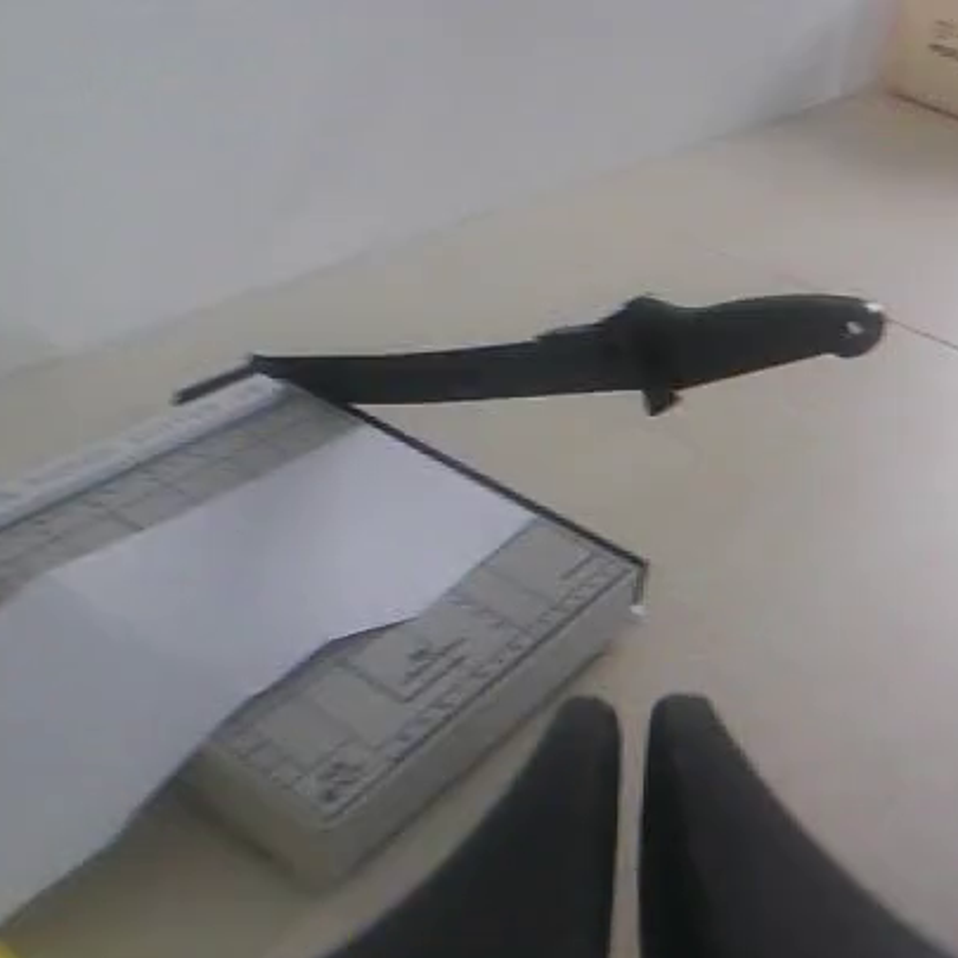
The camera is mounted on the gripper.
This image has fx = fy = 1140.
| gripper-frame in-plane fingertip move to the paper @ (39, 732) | 0.192 meters to the left, then 0.129 meters down. |
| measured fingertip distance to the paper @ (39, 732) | 0.326 meters. |
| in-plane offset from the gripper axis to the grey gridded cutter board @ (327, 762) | 0.099 meters to the left, then 0.141 meters down. |
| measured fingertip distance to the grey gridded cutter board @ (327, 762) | 0.285 meters. |
